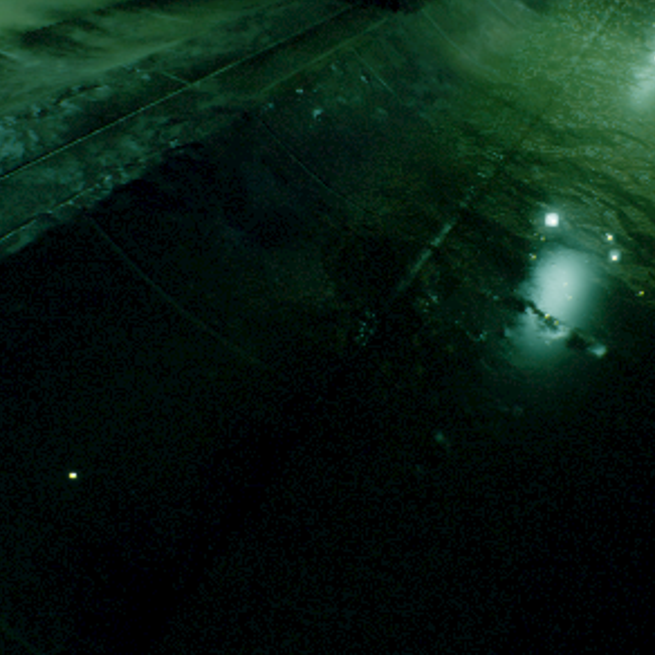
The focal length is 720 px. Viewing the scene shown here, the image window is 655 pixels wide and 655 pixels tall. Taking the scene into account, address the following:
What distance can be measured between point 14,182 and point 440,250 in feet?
7.08

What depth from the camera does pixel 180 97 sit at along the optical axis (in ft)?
12.9

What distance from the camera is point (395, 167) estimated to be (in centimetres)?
434

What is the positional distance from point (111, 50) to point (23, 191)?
2.12 metres

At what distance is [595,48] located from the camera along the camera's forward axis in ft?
22.7

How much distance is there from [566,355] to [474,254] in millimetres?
825

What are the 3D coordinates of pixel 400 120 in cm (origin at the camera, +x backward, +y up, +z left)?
(-470, 144, -51)

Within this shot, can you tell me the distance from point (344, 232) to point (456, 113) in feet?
5.91

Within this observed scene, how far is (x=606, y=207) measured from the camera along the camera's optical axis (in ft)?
15.4

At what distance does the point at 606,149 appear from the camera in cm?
532

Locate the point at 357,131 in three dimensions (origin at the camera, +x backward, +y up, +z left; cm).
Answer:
(-441, 127, -20)

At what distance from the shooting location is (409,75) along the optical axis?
5057 millimetres

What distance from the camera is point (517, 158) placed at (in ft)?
16.4

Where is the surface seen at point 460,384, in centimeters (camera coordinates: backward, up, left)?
(-340, -24, -64)

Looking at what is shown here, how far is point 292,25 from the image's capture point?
491 cm

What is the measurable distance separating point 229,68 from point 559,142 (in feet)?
8.57

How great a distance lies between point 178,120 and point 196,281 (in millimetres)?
1035

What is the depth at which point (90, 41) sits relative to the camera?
495 centimetres
